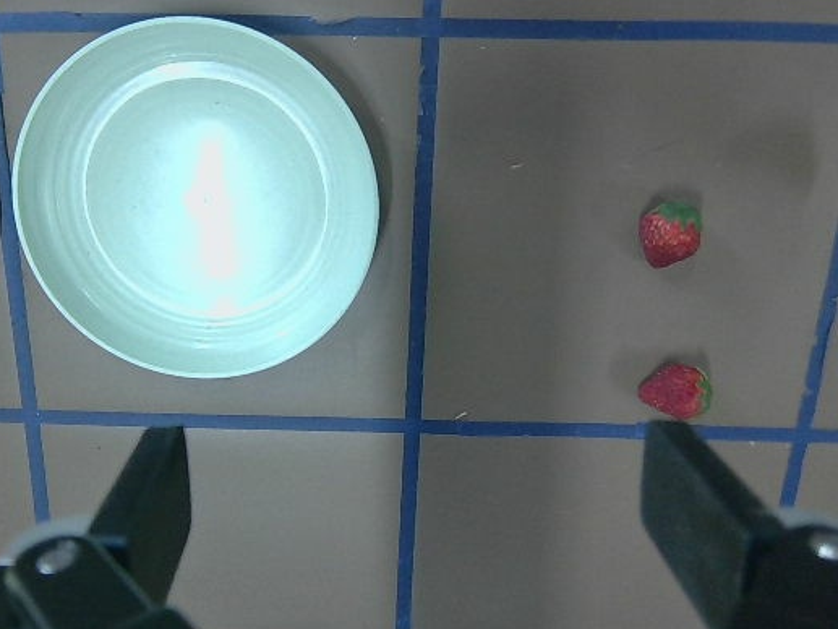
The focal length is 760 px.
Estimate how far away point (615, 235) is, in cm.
43.3
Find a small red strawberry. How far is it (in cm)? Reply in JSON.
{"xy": [676, 388], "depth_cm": 43.6}
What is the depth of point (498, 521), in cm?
49.0
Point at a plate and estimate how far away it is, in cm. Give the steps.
Location: (196, 196)
Edges: (13, 197), (376, 197)
Size in pixels = 376 - 13 = 363 px
True size: about 19.6 cm
Depth = focal length * true size / size in pixels = 760 * 19.6 / 363 = 41.0 cm
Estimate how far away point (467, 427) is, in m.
0.470
